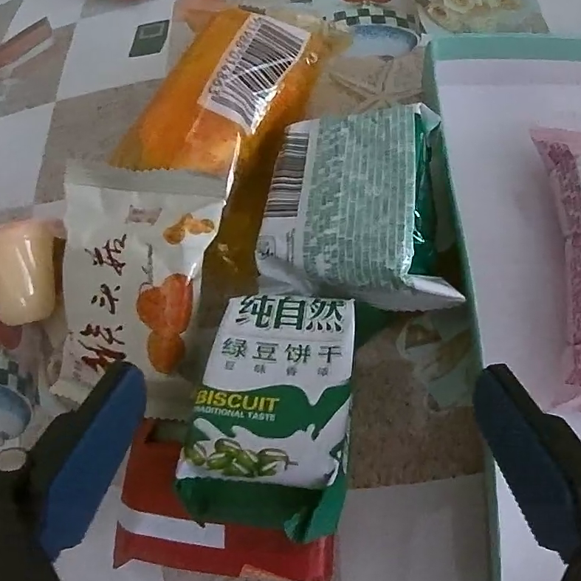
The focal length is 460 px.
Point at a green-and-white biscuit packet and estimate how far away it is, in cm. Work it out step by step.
Location: (348, 223)
Opposite edges: (260, 228), (433, 204)
Size in the image = √((433 − 260)² + (228 − 204)²) = 175 px
True size ≈ 5.5 cm
Depth = focal length × true size / size in the image = 460 × 5.5 / 175 = 14.5 cm
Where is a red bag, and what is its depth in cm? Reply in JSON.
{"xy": [156, 530], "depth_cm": 11.1}
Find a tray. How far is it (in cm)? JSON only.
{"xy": [554, 83], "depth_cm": 18.0}
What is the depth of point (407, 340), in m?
0.154
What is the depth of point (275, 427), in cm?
10.5
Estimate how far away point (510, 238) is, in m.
0.160
